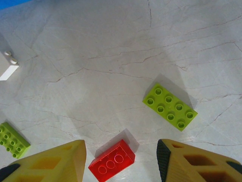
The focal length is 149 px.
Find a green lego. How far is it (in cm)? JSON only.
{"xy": [170, 107], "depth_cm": 18.9}
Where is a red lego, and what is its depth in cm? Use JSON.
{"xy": [111, 161], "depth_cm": 21.2}
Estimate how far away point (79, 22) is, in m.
0.219
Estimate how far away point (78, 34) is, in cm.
22.1
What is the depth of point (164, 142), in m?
0.084
